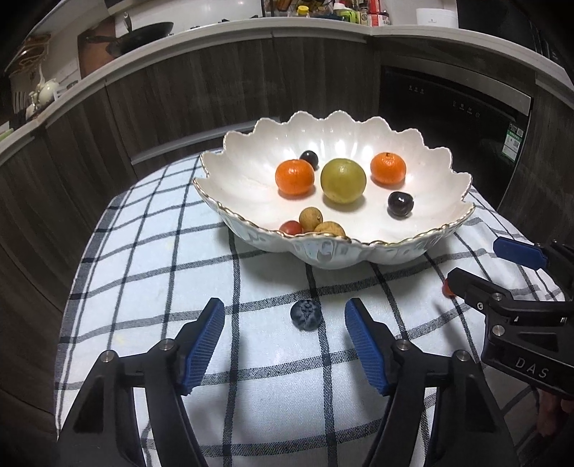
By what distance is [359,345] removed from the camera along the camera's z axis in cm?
8.9

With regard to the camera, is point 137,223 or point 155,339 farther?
point 137,223

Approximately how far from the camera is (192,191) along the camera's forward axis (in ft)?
0.924

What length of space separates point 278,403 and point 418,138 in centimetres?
32.3

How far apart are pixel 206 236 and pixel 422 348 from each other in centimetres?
21.8

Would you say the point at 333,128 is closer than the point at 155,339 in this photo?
No

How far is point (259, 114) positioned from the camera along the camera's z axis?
0.675m

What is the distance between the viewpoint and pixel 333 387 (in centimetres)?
11.5

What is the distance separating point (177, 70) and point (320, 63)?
48.3 centimetres

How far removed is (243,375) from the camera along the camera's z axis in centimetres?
12.4

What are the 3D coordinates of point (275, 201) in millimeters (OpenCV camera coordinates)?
(-10, -47, 240)

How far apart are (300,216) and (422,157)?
18.5 cm

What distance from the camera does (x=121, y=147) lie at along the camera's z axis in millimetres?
583

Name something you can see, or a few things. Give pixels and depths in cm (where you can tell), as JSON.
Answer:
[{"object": "blueberry", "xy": [306, 314], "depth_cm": 14.1}, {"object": "bowl", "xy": [445, 230]}]

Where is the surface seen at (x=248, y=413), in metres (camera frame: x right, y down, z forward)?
(-0.022, 0.104, 0.106)

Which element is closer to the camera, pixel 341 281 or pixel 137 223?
pixel 341 281

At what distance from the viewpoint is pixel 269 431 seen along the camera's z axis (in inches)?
3.79

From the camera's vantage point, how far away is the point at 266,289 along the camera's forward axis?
0.565 ft
